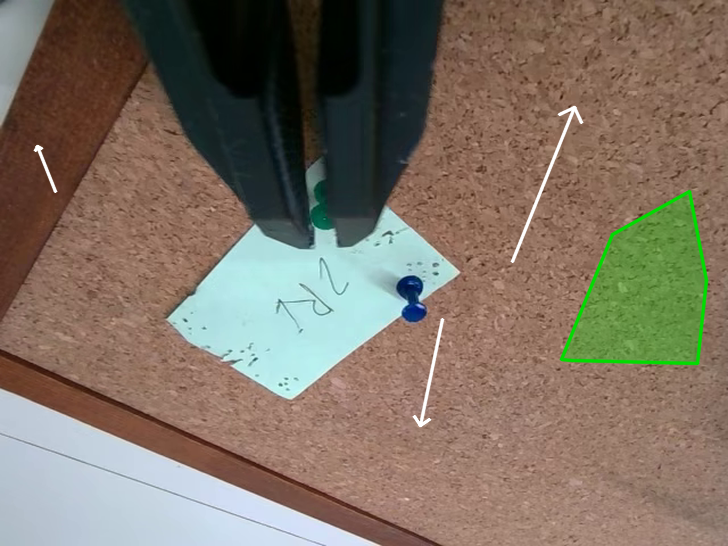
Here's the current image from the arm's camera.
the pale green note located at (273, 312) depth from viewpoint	13.4 cm
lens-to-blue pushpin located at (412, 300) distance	12.0 cm
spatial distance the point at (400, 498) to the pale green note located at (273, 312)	12.1 cm
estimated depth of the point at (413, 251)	12.1 cm
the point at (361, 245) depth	12.0 cm
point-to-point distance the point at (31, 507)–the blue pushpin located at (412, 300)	23.8 cm
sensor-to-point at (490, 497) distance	20.1 cm
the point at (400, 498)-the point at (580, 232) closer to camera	the point at (580, 232)
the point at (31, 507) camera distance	22.4 cm
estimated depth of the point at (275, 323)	13.7 cm
